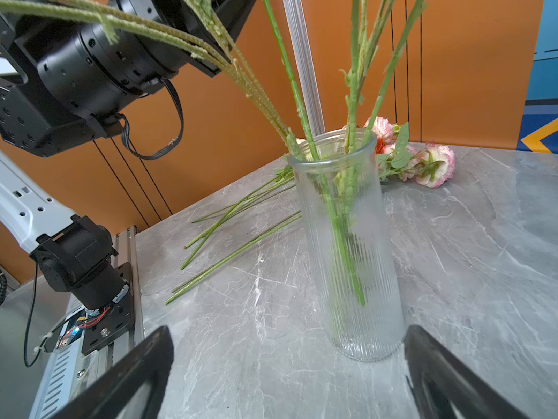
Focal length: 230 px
Teleop check — nudging the hand 50 centimetres forward, would it still be short of the pink-flower stem seen at (x=190, y=284)? True or false?
false
How far does the arm still need to advance before the fingertips are even with the vase seen at (x=339, y=181) (centimetres)?
8.9
Before grasping the pink-flower stem seen at (x=190, y=284), should you move the gripper right? True or false?
false
